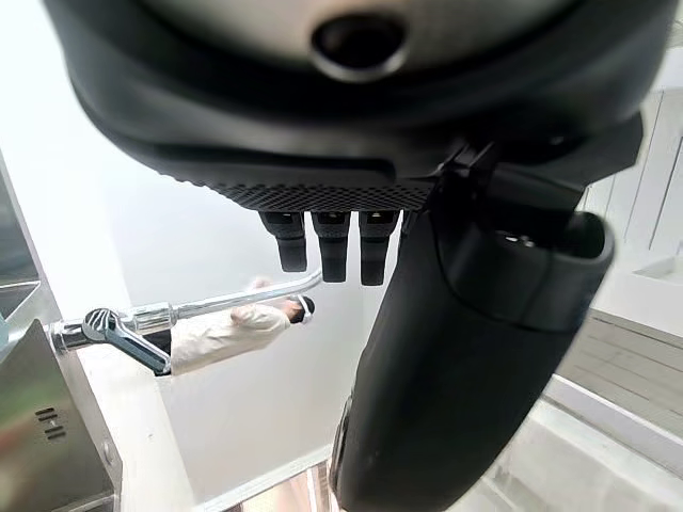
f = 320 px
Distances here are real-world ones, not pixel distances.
The distance from the spot at (395, 416) to the spot at (169, 136) is 7.2 cm.
Between the spot at (78, 345) and the spot at (169, 136), the greater distance from the camera belongs to the spot at (78, 345).
In the real scene, the spot at (78, 89) and the spot at (317, 74) are separated by 4.0 cm, point to point.
The Euclidean distance from the spot at (111, 480) to the spot at (78, 345) measures 21.6 cm.
The estimated depth of the spot at (111, 480) from the camera is 46.7 cm.
Between the spot at (352, 209) and the spot at (78, 89), the one that lies farther from the camera is the spot at (352, 209).
The spot at (317, 74) lies at roughly 4.9 cm from the camera.
The distance between the camera and the spot at (395, 416) comes out to 7.2 cm.
